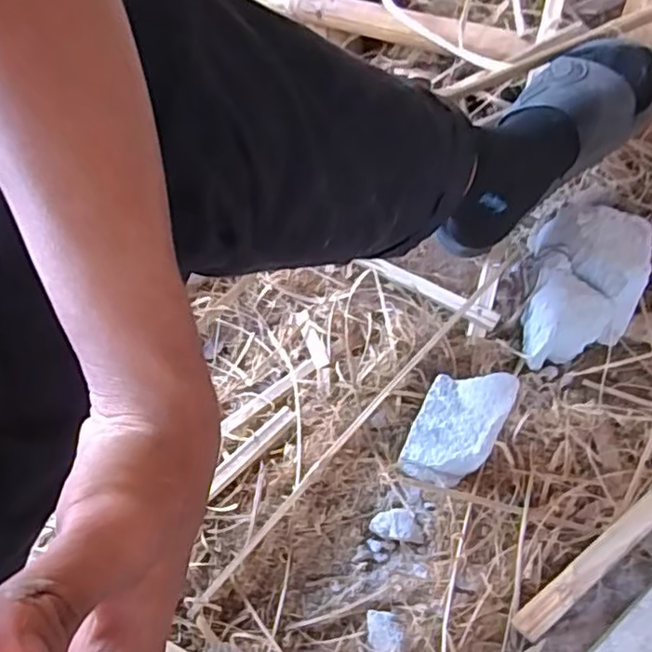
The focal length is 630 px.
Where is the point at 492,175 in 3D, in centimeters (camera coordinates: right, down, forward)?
(16.2, -13.6, 66.5)

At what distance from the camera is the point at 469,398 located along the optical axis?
1.941 feet

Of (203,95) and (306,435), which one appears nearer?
(203,95)

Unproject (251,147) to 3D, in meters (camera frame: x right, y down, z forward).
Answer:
(-0.038, -0.084, 0.345)

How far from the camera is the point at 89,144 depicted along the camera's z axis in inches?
9.23

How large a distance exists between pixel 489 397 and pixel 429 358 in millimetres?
117

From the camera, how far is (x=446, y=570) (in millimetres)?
536

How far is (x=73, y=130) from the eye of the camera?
234 mm

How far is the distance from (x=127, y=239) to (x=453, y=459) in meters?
0.419

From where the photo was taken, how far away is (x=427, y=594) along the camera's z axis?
525 millimetres

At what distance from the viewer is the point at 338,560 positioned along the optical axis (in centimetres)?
54.8

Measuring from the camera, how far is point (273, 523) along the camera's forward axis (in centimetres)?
55.7

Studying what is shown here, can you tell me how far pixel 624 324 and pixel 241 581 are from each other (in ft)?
1.602

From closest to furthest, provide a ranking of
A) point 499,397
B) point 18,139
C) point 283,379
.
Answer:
point 18,139, point 499,397, point 283,379

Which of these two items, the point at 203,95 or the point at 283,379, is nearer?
the point at 203,95

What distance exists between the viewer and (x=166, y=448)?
204mm

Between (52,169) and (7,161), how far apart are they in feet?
0.070

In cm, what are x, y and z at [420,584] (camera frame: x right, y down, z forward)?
(8.5, 23.3, 53.1)

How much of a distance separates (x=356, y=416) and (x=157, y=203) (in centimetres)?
41.4

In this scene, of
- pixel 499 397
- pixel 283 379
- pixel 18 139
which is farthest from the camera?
pixel 283 379

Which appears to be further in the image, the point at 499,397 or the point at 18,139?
the point at 499,397

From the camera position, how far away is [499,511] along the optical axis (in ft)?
1.862

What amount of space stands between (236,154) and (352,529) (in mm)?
360
